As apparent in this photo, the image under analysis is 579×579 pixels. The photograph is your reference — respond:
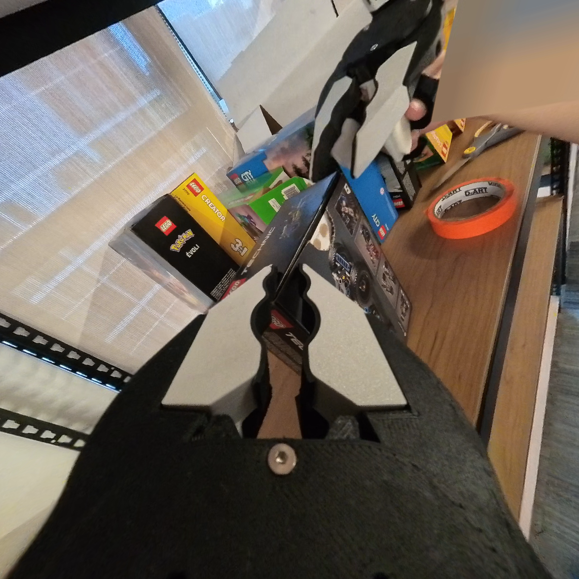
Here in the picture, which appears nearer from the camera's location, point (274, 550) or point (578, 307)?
point (274, 550)

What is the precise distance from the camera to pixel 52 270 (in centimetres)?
47.4

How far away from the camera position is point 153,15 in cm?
55.2

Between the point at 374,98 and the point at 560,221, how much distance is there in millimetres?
1024

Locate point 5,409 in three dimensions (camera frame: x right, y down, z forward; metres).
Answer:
(-0.500, 0.212, 0.428)

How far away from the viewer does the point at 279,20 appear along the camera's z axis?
1.643 feet

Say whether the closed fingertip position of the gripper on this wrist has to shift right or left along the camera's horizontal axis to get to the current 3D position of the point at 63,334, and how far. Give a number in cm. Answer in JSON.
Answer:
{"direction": "left", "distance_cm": 45.1}

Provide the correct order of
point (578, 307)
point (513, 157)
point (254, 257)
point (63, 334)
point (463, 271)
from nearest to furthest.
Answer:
1. point (254, 257)
2. point (463, 271)
3. point (513, 157)
4. point (63, 334)
5. point (578, 307)

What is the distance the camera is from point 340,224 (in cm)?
19.4

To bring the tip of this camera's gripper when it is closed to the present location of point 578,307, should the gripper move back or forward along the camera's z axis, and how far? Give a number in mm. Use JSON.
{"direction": "forward", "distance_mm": 995}

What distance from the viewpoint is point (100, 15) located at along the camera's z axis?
0.49 m

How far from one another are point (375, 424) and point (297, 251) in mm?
112

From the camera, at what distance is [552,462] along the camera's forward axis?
35.67 inches

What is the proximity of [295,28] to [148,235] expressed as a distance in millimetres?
527

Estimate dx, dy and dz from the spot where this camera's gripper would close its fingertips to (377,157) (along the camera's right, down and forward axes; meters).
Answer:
(0.138, -0.193, 0.227)

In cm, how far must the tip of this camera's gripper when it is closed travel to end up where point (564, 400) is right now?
147.1

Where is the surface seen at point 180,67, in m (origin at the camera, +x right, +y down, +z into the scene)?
(-0.269, -0.550, 0.600)

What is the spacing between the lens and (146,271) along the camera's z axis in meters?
0.53

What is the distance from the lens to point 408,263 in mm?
355

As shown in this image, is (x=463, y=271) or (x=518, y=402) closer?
(x=463, y=271)

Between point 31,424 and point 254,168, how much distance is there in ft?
2.04

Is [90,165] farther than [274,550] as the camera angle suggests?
Yes

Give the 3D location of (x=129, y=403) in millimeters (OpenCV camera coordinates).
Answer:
(-43, 30, 65)

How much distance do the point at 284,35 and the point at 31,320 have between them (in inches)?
29.75

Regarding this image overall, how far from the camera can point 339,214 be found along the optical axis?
19.4 centimetres

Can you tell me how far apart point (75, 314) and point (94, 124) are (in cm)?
40.3

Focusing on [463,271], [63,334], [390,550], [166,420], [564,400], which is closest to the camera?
[390,550]
